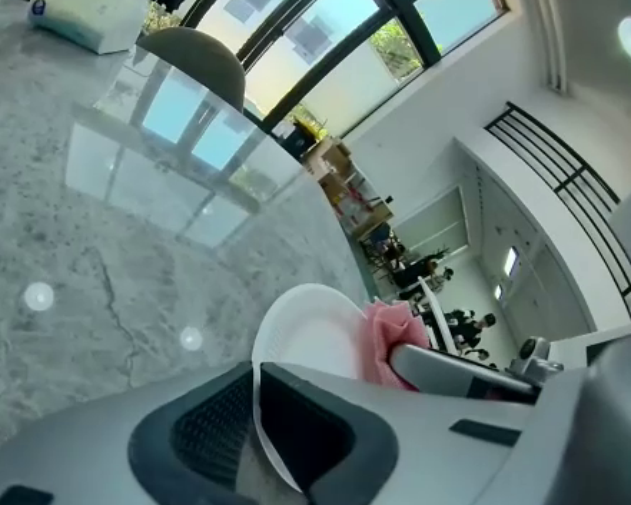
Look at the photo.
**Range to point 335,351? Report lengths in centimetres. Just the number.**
16.7

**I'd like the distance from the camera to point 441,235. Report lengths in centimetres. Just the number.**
524.1

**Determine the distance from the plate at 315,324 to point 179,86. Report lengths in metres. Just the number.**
0.343

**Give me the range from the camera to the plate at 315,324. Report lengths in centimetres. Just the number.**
16.3

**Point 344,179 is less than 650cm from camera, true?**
yep

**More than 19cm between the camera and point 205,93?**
yep

